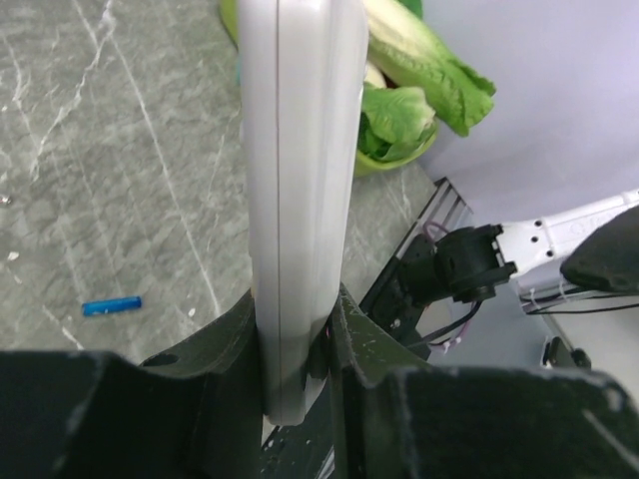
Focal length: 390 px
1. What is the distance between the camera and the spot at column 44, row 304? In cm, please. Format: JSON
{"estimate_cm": 29.1}
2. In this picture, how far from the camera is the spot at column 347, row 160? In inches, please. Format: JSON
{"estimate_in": 3.1}
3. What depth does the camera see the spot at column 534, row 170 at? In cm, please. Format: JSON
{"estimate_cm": 67.2}
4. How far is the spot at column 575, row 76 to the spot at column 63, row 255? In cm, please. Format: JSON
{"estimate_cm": 69.0}
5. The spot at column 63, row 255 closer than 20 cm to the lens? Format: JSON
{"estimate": false}
